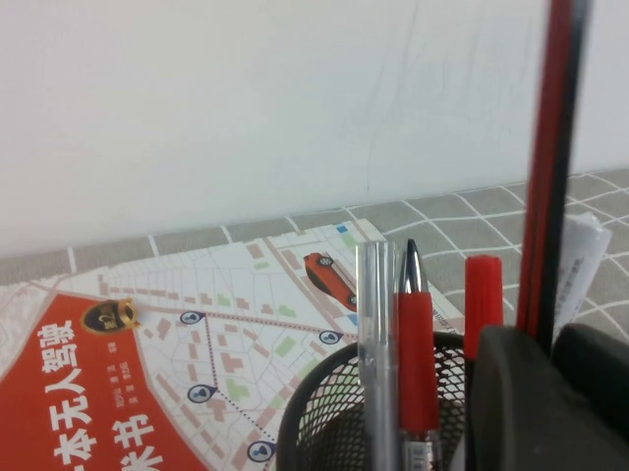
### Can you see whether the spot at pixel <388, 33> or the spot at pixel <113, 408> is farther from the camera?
The spot at pixel <388, 33>.

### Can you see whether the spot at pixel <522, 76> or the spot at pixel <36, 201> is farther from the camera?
The spot at pixel <522, 76>.

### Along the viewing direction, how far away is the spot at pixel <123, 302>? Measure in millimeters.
339 mm.

